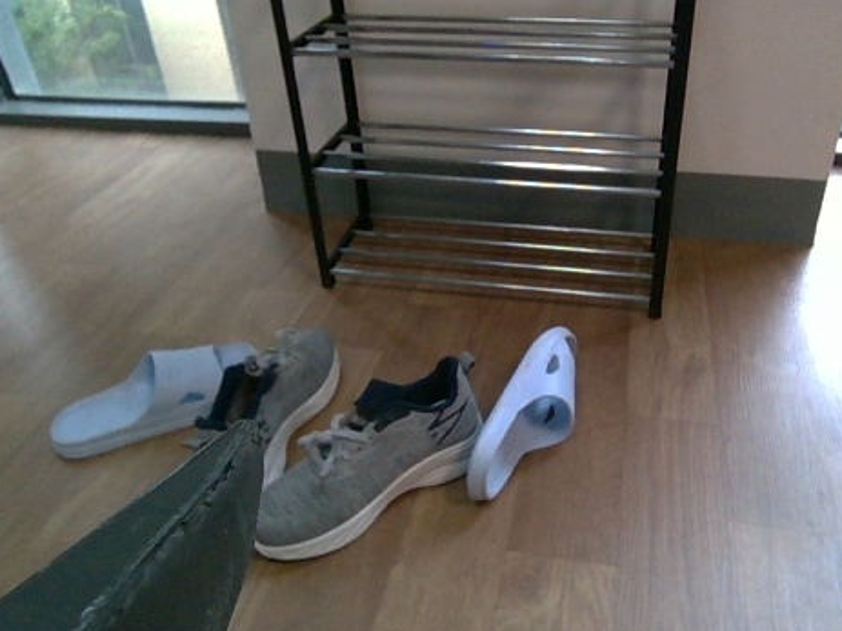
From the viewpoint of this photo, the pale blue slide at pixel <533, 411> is 81.0 centimetres away.
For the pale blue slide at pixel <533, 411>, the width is 8.4 centimetres.
